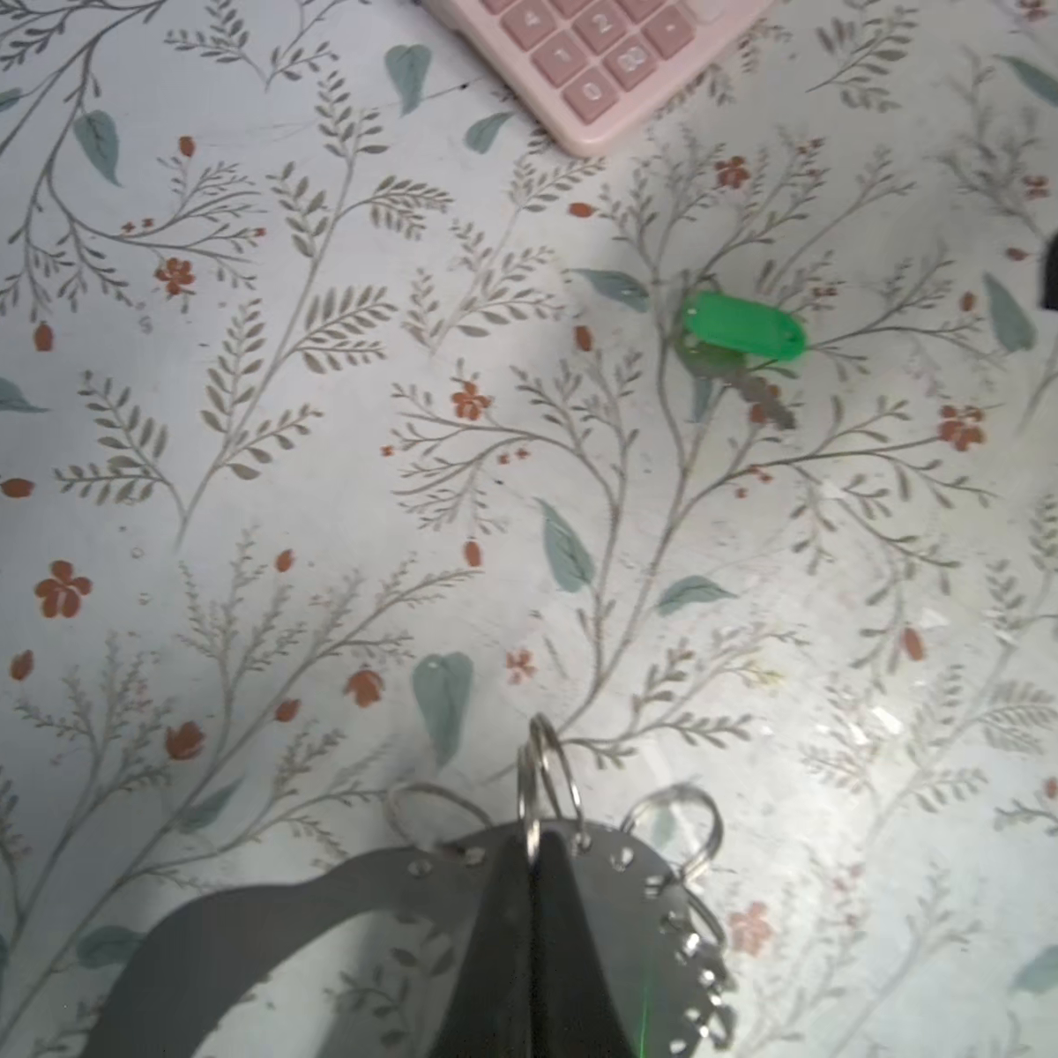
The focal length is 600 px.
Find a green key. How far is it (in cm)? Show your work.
Location: (735, 324)
Edges: (683, 311), (807, 343)
Apparent size = √((807 − 683)² + (343 − 311)²) = 128 px
True size ≈ 4.8 cm
Depth = focal length × true size ÷ apparent size = 600 × 4.8 ÷ 128 = 22.5 cm
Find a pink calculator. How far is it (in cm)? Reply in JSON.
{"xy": [594, 60], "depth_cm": 22.4}
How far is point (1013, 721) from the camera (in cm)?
20.0
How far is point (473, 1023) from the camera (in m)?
0.061
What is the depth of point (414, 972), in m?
0.174
